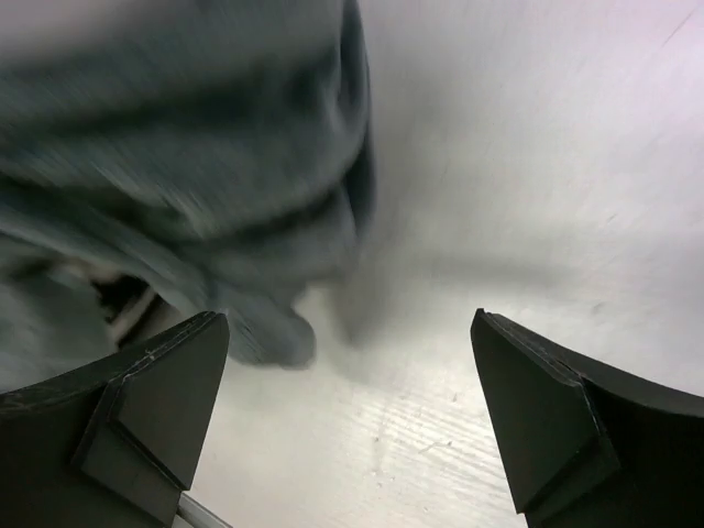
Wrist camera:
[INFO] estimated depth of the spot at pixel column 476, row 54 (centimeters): 27.4
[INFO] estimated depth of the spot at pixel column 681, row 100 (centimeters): 21.4
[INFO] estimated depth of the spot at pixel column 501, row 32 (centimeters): 26.7
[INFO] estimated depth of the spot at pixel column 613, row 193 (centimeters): 22.6
